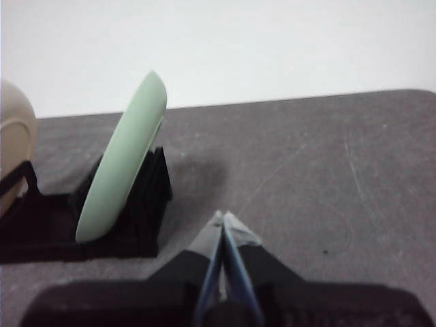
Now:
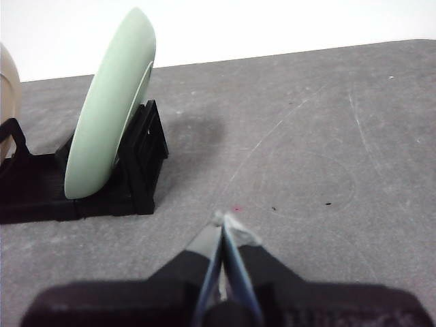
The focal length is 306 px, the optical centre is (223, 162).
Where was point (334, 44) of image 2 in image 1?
[330, 92]
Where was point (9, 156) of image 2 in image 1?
[21, 195]
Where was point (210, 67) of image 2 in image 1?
[213, 110]
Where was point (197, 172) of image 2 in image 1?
[200, 215]
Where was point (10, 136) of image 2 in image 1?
[23, 178]
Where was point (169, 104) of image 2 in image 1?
[174, 145]
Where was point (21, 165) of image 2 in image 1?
[30, 204]
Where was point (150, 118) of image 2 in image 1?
[157, 164]
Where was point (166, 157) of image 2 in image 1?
[170, 199]
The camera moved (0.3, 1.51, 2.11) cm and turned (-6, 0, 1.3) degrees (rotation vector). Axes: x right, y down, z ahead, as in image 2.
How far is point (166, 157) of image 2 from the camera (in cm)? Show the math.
Same point in image 1: (170, 199)
Lens distortion: small
Corrected for the turn = (170, 199) rotated by (6, 0, -1.3) degrees = (171, 168)
Shift in y = 168 − 157 = 11 px
Pixels from centre = 168 − 162 = 6 px
Depth = (focal length × move down − pixels from centre × move ahead) ÷ shift = (306 × 1.51 − 6 × 2.11) ÷ 11 = (462.06 − 12.66) ÷ 11 = 449.4 ÷ 11 = 40.9 cm
